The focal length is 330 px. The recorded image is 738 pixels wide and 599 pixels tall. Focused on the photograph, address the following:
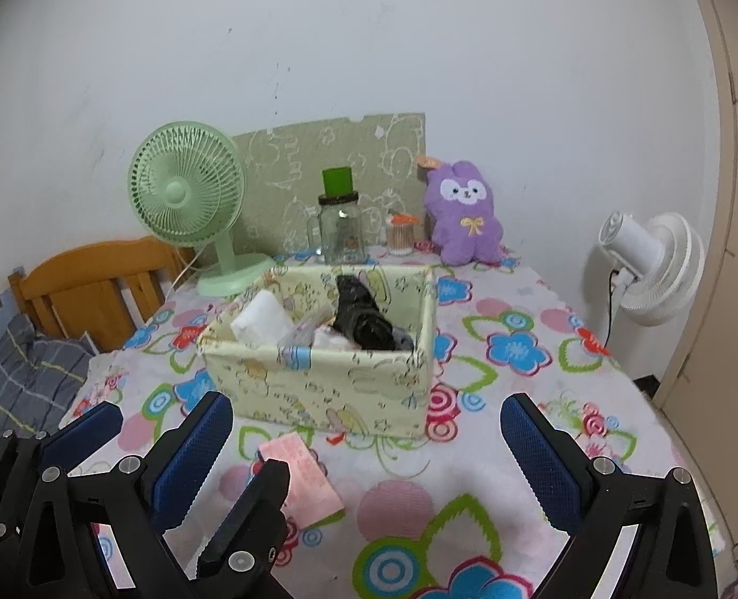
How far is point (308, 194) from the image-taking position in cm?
64.9

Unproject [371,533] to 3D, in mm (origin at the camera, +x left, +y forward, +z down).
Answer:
(-2, 187, 165)

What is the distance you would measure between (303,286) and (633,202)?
87.5 cm

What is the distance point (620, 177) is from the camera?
0.61 meters

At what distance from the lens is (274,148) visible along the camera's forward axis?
598 mm

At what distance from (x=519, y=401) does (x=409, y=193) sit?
1.997 ft

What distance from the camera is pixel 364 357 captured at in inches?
8.62

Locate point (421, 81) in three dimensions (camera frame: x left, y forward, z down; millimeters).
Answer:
(-105, 536, -433)

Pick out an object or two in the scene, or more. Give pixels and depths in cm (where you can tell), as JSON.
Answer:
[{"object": "pale yellow fabric box", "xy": [315, 385], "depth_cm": 24.2}, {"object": "white fan", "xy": [648, 263]}, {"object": "floral tablecloth", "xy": [516, 353], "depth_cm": 34.2}, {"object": "white folded cloth", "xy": [262, 319], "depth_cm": 30.7}, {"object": "pink packet", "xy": [299, 480], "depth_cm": 22.2}, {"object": "purple plush rabbit", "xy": [466, 213], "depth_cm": 54.5}]

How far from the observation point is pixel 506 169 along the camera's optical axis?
2.036 feet

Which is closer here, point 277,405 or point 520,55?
point 277,405

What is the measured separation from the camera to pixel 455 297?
46.8cm

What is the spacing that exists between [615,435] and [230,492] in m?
0.34

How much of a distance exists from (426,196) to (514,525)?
549mm

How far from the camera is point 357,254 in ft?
1.85

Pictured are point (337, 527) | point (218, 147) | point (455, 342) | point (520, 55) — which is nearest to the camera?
point (337, 527)

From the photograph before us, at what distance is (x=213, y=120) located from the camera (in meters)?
0.56

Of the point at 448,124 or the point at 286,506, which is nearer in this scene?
the point at 286,506
